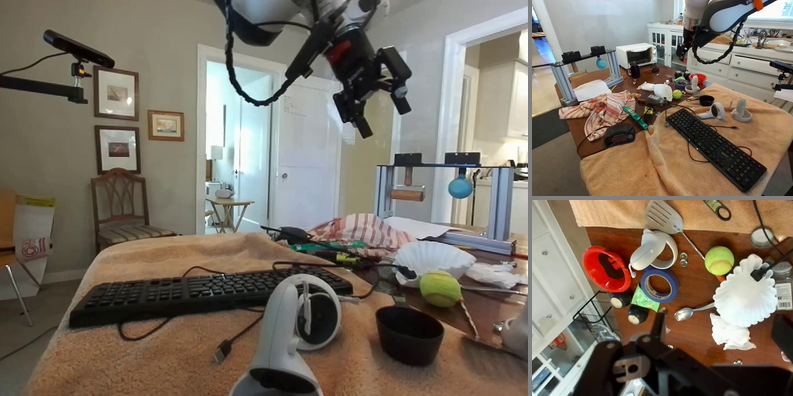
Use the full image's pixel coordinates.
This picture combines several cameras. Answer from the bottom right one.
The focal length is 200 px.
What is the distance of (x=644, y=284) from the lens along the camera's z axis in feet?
1.849

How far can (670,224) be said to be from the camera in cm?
45.0

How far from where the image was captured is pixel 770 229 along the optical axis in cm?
37.3

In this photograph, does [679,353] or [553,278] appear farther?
[553,278]

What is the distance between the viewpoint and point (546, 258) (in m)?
1.549

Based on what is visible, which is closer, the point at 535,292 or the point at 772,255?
the point at 772,255

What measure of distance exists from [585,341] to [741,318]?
5.489 ft

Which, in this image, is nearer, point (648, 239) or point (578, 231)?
point (648, 239)

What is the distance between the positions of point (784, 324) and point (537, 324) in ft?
5.056

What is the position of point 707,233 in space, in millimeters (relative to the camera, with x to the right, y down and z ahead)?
(101, -143, 439)

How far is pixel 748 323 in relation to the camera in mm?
466

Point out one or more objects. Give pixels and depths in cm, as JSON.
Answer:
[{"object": "fluted paper", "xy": [745, 293], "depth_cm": 45.1}, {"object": "ball", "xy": [719, 260], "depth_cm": 40.7}]

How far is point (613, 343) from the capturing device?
110mm

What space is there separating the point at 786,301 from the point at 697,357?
443 mm

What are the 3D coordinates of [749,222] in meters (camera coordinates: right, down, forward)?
(0.173, -0.150, 0.382)

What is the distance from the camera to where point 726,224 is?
40.5 cm

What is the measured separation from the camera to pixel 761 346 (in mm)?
596

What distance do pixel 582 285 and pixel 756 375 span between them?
6.173ft
